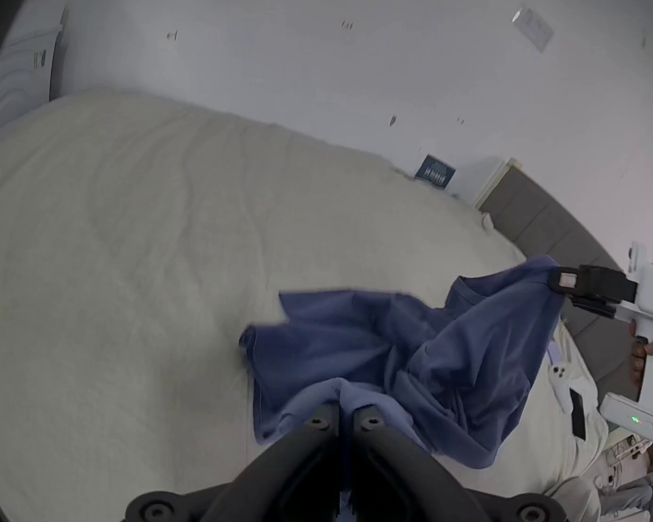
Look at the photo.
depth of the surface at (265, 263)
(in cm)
37.5 cm
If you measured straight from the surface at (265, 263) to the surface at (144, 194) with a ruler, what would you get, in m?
0.248 m
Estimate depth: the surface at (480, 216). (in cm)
104.2 cm
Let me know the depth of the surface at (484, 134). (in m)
1.013 m
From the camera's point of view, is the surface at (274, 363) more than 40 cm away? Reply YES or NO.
NO
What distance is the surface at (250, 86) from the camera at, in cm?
88.0 cm
